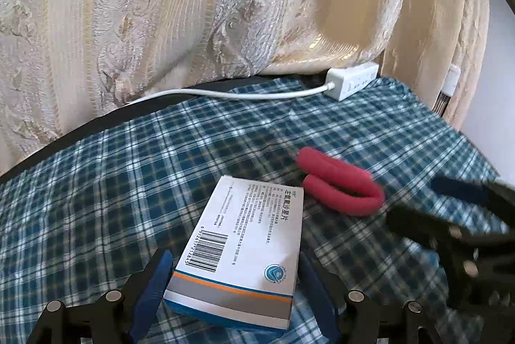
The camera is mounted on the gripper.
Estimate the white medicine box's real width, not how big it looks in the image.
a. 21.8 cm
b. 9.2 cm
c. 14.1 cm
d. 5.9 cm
d.
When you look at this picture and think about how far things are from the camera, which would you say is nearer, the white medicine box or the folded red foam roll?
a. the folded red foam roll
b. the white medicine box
b.
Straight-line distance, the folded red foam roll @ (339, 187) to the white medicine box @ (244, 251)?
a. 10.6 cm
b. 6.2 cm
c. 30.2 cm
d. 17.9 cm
a.
